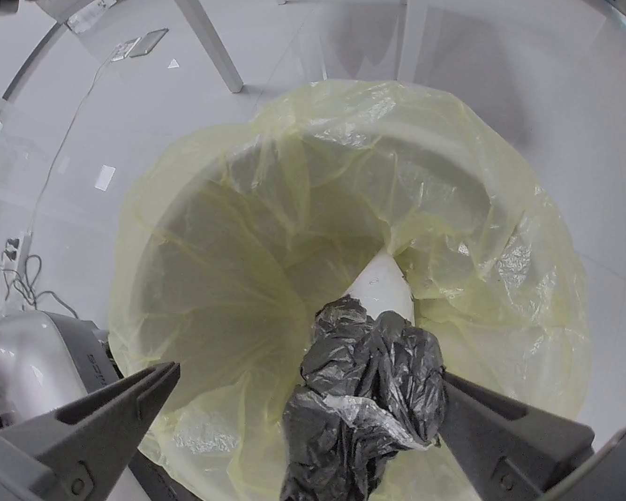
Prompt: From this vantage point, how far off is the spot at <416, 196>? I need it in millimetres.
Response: 125

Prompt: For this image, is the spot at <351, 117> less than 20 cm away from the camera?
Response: yes

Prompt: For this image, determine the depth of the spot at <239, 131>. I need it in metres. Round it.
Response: 0.13

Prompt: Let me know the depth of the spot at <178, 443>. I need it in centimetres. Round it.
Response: 10

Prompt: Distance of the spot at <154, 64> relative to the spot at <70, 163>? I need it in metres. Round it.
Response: 0.40

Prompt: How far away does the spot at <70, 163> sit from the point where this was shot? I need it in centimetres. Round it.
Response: 51

